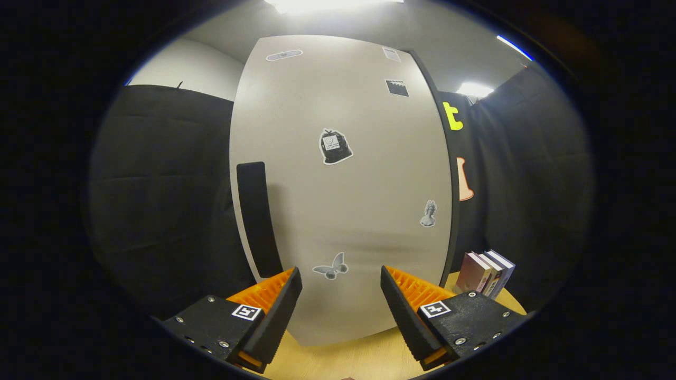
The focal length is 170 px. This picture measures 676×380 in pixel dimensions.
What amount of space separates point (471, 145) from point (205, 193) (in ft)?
6.846

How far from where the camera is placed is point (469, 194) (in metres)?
1.143

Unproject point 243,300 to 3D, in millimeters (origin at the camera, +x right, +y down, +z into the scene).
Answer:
(-65, 78, 80)

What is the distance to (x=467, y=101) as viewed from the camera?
128.6 centimetres

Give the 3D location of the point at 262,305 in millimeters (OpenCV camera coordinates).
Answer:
(-52, 80, 81)

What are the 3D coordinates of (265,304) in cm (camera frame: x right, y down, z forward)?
(-5.0, 8.0, 8.3)

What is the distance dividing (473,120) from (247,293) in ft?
6.786

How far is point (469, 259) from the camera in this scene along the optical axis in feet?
1.606

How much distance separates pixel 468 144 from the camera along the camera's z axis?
1.218m

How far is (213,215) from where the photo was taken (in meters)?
0.787

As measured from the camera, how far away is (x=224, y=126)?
912 mm

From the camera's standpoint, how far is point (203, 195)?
0.754m

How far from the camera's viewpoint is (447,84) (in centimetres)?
142.9

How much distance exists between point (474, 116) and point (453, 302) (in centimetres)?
204.2

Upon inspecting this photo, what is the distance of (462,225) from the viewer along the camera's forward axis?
1.125 meters

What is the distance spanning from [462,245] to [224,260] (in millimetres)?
1670

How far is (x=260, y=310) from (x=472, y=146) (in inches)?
70.22

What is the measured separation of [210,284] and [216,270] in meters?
0.123
